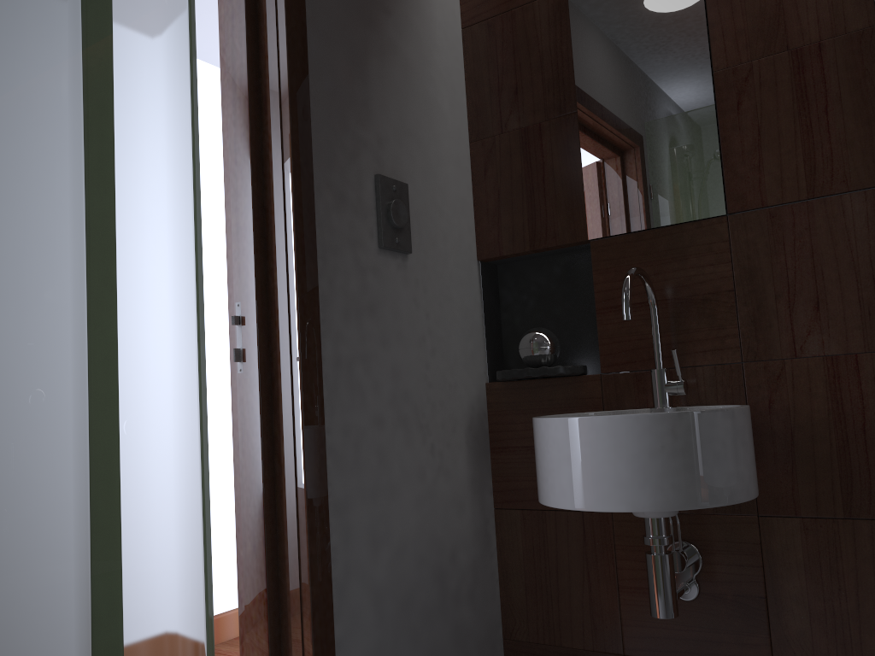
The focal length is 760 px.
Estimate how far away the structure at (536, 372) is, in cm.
185.9
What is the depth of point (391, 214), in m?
1.67
